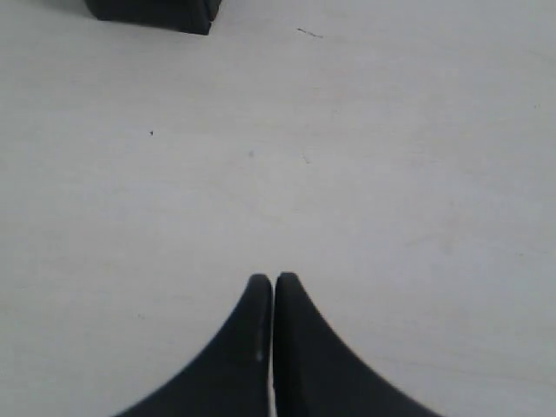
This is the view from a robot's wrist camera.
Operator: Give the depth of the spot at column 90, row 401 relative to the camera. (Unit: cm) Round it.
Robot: Approximately 24 centimeters.
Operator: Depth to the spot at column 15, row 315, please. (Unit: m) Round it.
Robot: Approximately 0.26 meters.
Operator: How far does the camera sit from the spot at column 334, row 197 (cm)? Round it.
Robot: Approximately 28 centimeters.
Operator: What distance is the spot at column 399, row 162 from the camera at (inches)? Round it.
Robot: Approximately 11 inches.
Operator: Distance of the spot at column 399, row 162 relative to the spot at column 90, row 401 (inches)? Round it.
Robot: Approximately 9 inches.
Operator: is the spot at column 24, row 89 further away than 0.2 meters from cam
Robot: Yes.
